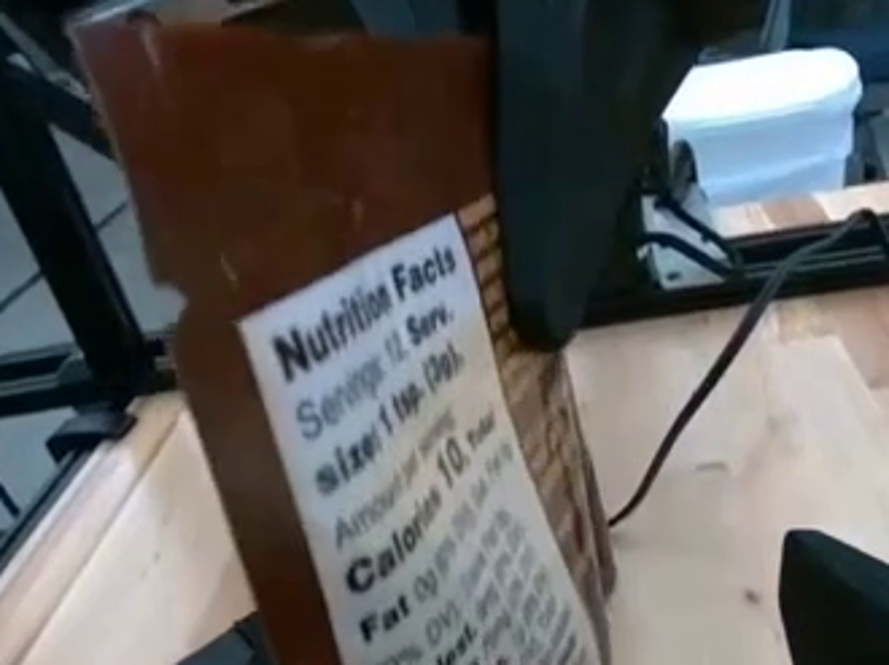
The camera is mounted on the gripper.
From the viewpoint of this photo, the brown spice packet is 0.068 m away.
To reach the brown spice packet, the hand has to go left.
To aim directly at the brown spice packet, the end effector must shift, in its own camera frame, up.
